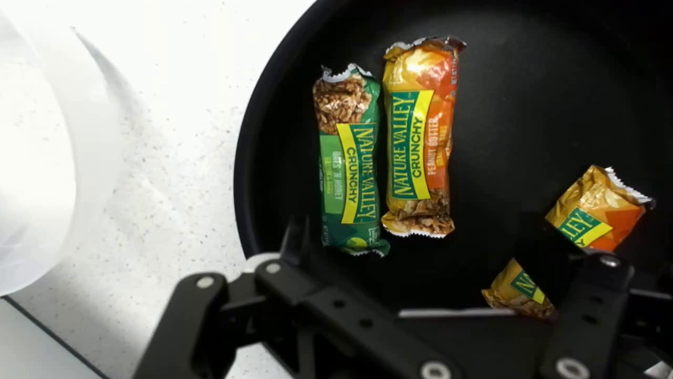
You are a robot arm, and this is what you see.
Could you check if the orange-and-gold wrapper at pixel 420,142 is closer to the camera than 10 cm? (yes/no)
No
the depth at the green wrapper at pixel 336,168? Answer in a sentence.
The green wrapper at pixel 336,168 has a depth from the camera of 24.2 cm.
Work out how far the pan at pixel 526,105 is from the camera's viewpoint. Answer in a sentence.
The pan at pixel 526,105 appears at a camera distance of 24.1 cm.
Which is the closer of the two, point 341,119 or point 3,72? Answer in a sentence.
Checking point 341,119 against point 3,72, the one with less depth is point 341,119.
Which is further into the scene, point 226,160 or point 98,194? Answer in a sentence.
Given point 226,160 and point 98,194, the farther one from the lens is point 226,160.
